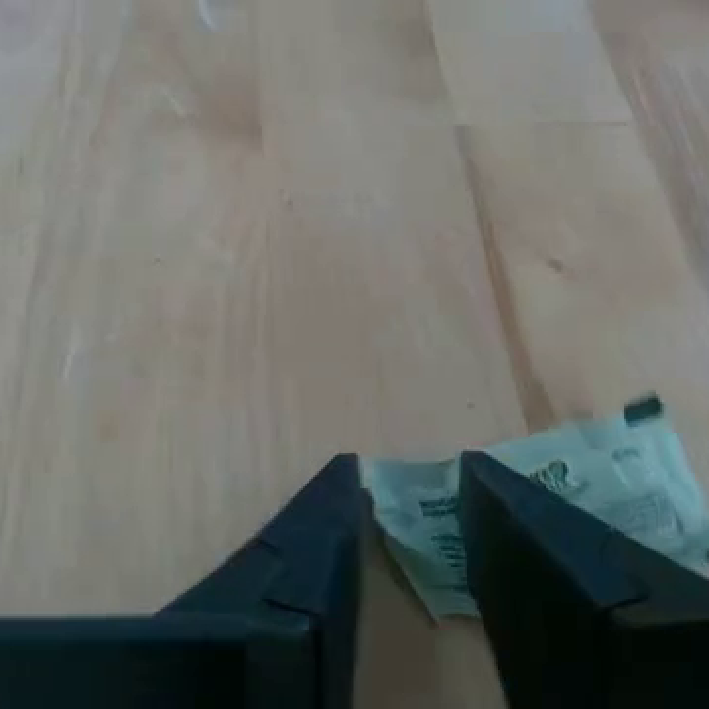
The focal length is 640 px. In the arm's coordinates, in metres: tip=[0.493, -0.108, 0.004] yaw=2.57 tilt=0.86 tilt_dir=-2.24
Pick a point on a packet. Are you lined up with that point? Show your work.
Packet: pixel (422, 536)
Spot straight below the gripper: (400, 479)
Gap right in the picture ≈ 0.003 m
Gap up in the picture ≈ -0.011 m
Picture right, in the arm's axes = (cos(yaw), sin(yaw)) = (cos(2.57), sin(2.57)) = (-0.841, 0.541)
Picture up, in the arm's axes = (-sin(yaw), cos(yaw)) = (-0.541, -0.841)
Move = gap right · picture right + gap up · picture up = 0.003 · (-0.841, 0.541) + (-0.011) · (-0.541, -0.841) = (0.003, 0.011) m
New position = tip + move = (0.493, -0.108) + (0.003, 0.011) = (0.496, -0.097) m
Distance to move = √(0.003² + 0.011²) = 0.011 m
Lined up (within 0.02 m)? 0.011 < 0.02, so yes
